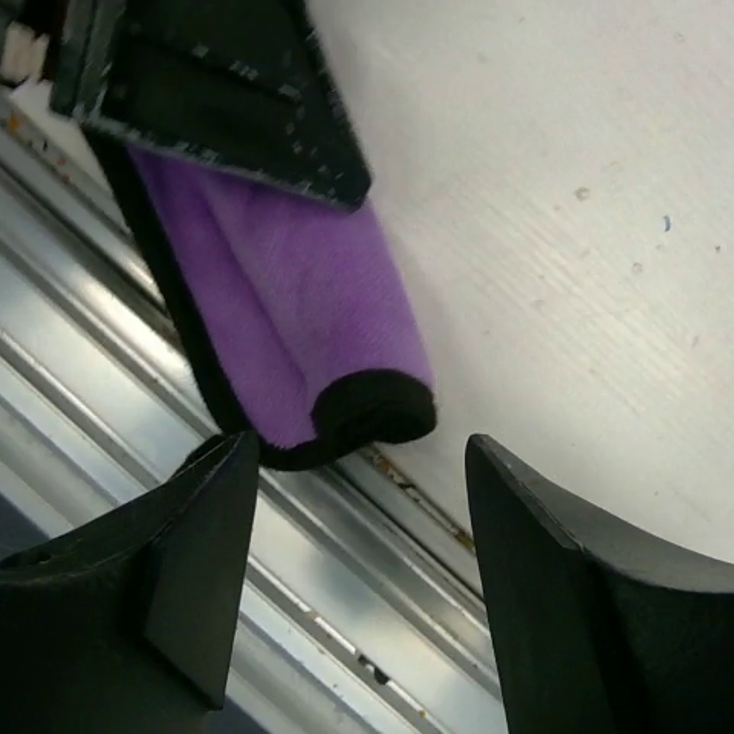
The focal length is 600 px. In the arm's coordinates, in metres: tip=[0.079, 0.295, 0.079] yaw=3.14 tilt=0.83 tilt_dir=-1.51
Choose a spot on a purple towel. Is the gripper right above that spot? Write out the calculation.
Purple towel: at (298, 329)
Spot straight below the gripper: (368, 433)
Gap right in the image ~ -0.021 m
Gap up in the image ~ 0.030 m
Image right, in the arm's axes = (cos(yaw), sin(yaw)) = (cos(3.14), sin(3.14)) = (-1.000, 0.002)
Image up, in the arm's axes = (-sin(yaw), cos(yaw)) = (-0.002, -1.000)
Move = gap right * image right + gap up * image up = -0.021 * (-1.000, 0.002) + 0.030 * (-0.002, -1.000) = (0.021, -0.030) m
New position = tip + move = (0.079, 0.295) + (0.021, -0.030) = (0.100, 0.265) m
Length of the move = sqrt(0.021**2 + (-0.030)**2) = 0.037 m
Lined up (within 0.02 m)? 0.037 >= 0.02, so no
